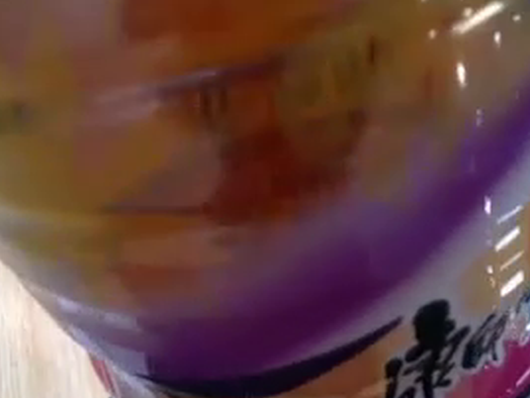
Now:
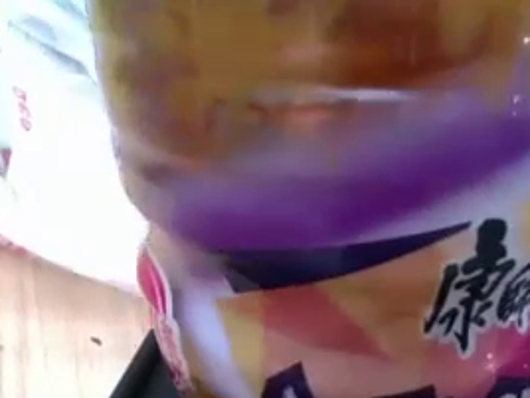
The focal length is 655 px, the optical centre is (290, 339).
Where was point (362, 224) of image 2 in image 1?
moved
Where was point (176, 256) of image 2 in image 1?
moved
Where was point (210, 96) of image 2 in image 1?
moved
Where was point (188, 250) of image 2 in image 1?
moved
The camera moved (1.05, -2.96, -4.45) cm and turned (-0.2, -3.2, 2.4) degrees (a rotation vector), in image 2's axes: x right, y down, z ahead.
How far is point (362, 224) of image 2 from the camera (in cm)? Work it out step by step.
Same point in image 1: it moved, so can't triangulate
Depth by eye: about 6.2 cm
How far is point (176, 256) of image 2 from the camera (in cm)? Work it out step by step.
Same point in image 1: it moved, so can't triangulate
Depth by eye: about 7.1 cm
